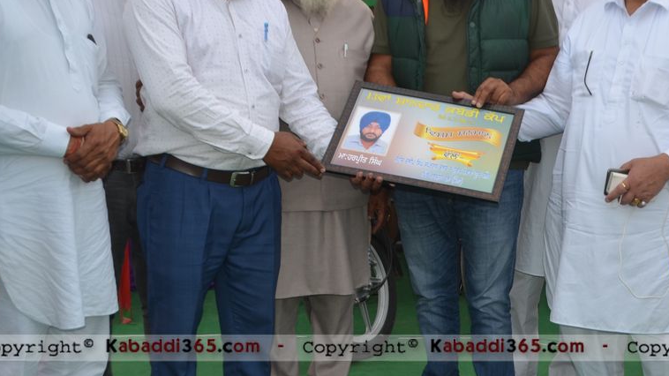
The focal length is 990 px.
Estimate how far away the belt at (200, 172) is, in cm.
284.0
